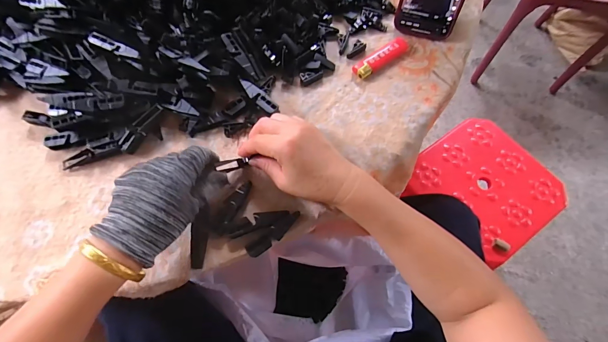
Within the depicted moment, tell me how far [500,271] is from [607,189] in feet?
1.34

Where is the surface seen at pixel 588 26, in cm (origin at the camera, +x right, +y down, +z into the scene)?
(88.3, -45.0, 96.8)

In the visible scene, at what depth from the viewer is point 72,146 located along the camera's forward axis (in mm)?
365

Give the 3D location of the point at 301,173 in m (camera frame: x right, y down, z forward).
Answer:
(-0.002, 0.002, 0.305)

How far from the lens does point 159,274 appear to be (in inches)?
12.52

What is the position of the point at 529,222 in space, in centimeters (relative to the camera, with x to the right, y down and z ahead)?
(44.4, 10.1, 61.4)

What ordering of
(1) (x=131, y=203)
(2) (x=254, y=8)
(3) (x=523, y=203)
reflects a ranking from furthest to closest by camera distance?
(3) (x=523, y=203)
(2) (x=254, y=8)
(1) (x=131, y=203)

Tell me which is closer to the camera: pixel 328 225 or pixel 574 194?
pixel 328 225

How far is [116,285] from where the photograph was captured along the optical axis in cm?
25.5

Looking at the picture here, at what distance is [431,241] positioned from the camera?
324mm

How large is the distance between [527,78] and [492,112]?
172 mm

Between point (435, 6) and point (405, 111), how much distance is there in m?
0.14

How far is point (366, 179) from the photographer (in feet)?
1.04

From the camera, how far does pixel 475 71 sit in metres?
1.11

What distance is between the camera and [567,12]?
1.02 meters

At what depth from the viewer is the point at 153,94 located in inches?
14.32

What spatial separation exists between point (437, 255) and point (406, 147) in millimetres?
127

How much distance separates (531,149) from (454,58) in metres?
0.86

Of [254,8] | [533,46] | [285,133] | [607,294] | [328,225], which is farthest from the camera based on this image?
[533,46]

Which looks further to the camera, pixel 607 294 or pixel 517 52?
pixel 517 52

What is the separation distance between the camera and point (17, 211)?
1.112 feet

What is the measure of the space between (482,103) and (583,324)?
755mm

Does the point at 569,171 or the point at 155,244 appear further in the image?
the point at 569,171
